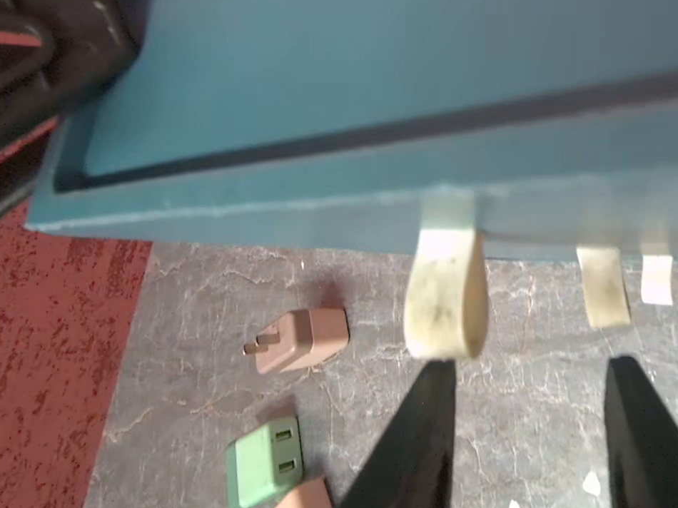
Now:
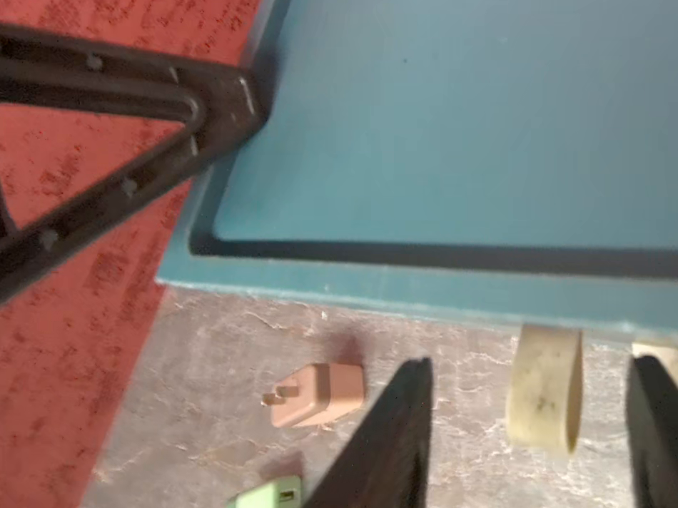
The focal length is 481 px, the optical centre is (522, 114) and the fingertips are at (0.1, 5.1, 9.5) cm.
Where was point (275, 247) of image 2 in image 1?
[138, 173]
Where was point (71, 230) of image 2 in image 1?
out of view
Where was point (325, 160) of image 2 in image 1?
[194, 69]
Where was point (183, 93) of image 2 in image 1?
[21, 22]
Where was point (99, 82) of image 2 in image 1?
out of view
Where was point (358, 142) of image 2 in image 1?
[226, 44]
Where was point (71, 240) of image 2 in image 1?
out of view
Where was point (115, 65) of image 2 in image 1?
out of view
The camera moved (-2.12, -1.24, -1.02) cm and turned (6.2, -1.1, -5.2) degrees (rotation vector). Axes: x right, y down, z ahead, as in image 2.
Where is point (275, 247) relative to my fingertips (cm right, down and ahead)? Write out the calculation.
Same point in image 1: (138, 173)
Lens distortion: small
Without the rotation = (138, 173) rotated by (-6.2, 1.1, 5.2) degrees = (141, 190)
Disparity in x = 141 - 275 = -134 px
Pixels from centre = 141 - 522 = -381 px
Depth = (focal length * move right - pixels from centre * move ahead) / disparity = (481 * (-2.12) - (-381) * (-1.02)) / (-134) = (-1019.72 - 388.62) / (-134) = -1408.34 / (-134) = 10.5 cm
Right of the camera ~ -5.4 cm
Down from the camera ~ 2.7 cm
Offset = (right, down, depth) - fingertips = (-5.4, 2.7, 10.5) - (0.1, 5.1, 9.5) = (-5.5, -2.4, 1.0) cm
Is that point where the fingertips would close? no
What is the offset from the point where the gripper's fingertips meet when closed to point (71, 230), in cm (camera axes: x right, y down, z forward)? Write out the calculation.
Same point in image 1: out of view, so can't triangulate
Estimated depth ~ 9.2 cm
Right of the camera = (x - centre x) * depth / focal length = (71 - 522) * 9.2 / 481 = -8.6 cm
Down from the camera = (y - centre y) * depth / focal length = (230 - 114) * 9.2 / 481 = 2.2 cm
Offset = (right, down, depth) - fingertips = (-8.6, 2.2, 9.2) - (0.1, 5.1, 9.5) = (-8.7, -2.9, -0.3) cm
Is that point where the fingertips would close? no
